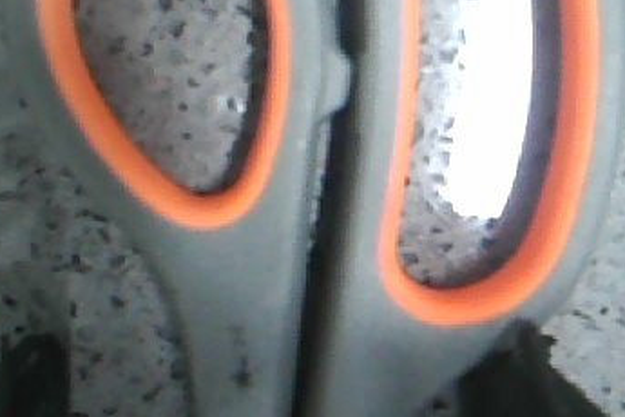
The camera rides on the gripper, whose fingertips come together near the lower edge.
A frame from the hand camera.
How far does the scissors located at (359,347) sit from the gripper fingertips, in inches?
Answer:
~0.5 inches.
